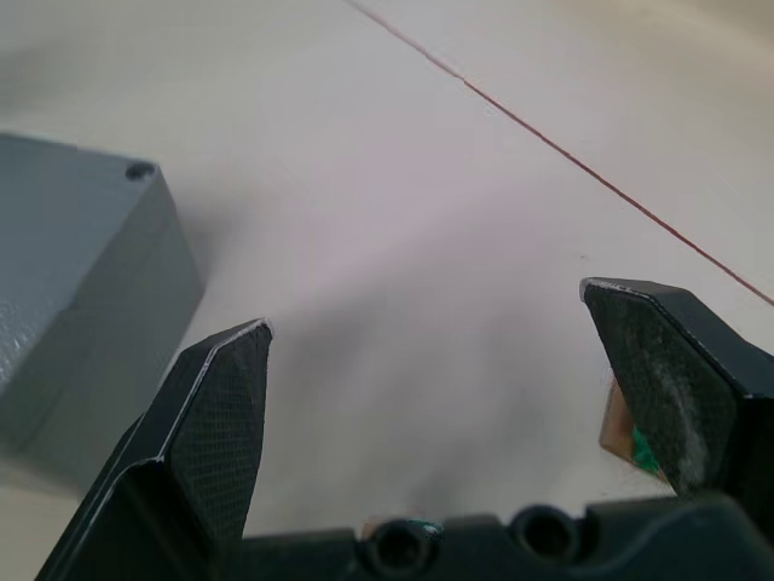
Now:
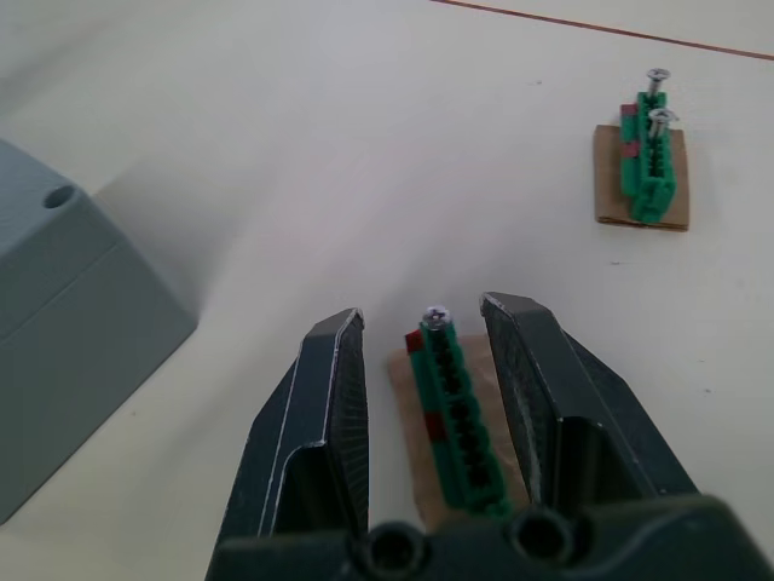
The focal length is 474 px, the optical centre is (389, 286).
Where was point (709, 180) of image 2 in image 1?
hidden
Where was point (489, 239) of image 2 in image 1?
[477, 439]
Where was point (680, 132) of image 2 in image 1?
hidden
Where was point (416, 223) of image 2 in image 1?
[414, 393]
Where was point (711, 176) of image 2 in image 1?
hidden
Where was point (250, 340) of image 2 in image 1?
hidden
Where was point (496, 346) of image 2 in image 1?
on the gripper
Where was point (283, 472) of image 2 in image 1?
on the gripper
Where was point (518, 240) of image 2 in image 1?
[504, 450]
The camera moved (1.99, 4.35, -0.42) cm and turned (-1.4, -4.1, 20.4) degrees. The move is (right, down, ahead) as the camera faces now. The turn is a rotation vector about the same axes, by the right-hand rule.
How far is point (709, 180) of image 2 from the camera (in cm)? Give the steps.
In image 1: hidden, so can't triangulate
Depth by eye ≈ 15.2 cm
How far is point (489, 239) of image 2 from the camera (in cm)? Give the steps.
In image 1: (477, 439)
Lens distortion: small
With the camera's turn undone = (477, 439) rotated by (1.4, 4.1, -20.4) degrees = (558, 383)
Parallax in y = 383 - 239 = 144 px
Pixels from centre = 383 - 286 = 97 px
Depth = (focal length × move down - pixels from centre × move ahead) / parallax = (474 × 4.35 - 97 × (-0.42)) / 144 = (2061.9 - (-40.74)) / 144 = 2102.64 / 144 = 14.6 cm
